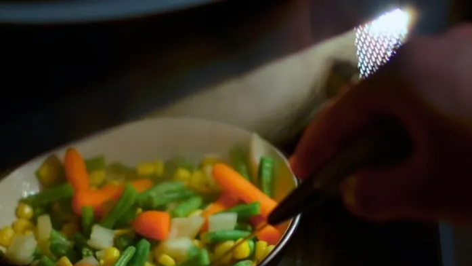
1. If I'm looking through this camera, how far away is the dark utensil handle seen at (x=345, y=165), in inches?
roughly 26.0 in
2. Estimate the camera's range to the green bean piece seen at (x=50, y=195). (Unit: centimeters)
roughly 88.7 cm
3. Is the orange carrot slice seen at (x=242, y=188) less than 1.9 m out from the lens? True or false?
true
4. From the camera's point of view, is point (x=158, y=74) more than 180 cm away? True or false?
false
